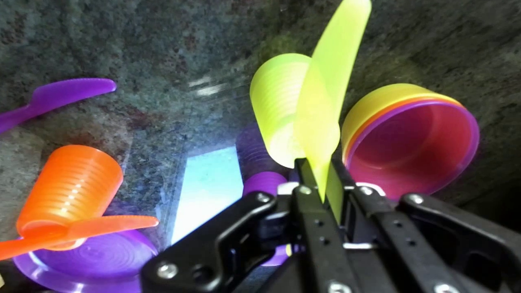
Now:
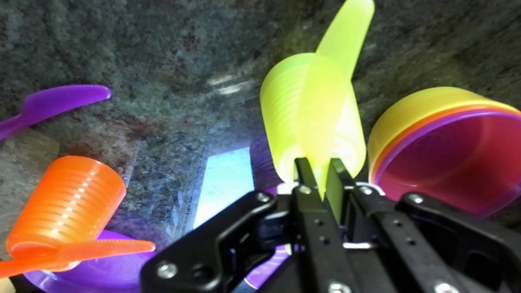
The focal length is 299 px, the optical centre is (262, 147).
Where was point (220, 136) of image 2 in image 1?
[213, 126]
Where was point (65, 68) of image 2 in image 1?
[75, 63]
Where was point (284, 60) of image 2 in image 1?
[271, 59]
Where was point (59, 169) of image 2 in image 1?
[62, 157]
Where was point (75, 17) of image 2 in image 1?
[89, 18]
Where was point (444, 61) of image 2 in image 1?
[401, 62]
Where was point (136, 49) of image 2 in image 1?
[142, 47]
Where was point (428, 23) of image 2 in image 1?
[388, 31]
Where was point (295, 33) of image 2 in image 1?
[281, 36]
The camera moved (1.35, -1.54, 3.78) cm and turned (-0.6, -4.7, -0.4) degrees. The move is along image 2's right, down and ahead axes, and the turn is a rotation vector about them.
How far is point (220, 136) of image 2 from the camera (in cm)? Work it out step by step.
Match in image 1: (213, 126)
Lens distortion: small
Corrected for the turn = (213, 126) rotated by (0.6, 4.7, 0.4) degrees = (238, 123)
Disparity in x = 238 - 220 = 18 px
Pixels from centre = 238 - 262 = -24 px
Depth = (focal length · move right - pixels from centre · move ahead) / disparity = (299 · 1.35 - (-24) · 3.78) / 18 = (403.65 - (-90.72)) / 18 = 494.37 / 18 = 27.5 cm
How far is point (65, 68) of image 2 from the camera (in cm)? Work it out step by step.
Match in image 1: (75, 63)
Lens distortion: small
Corrected for the turn = (75, 63) rotated by (0.6, 4.7, 0.4) degrees = (108, 62)
Disparity in x = 108 - 65 = 43 px
Pixels from centre = 108 - 262 = -154 px
Depth = (focal length · move right - pixels from centre · move ahead) / disparity = (299 · 1.35 - (-154) · 3.78) / 43 = (403.65 - (-582.12)) / 43 = 985.77 / 43 = 22.9 cm
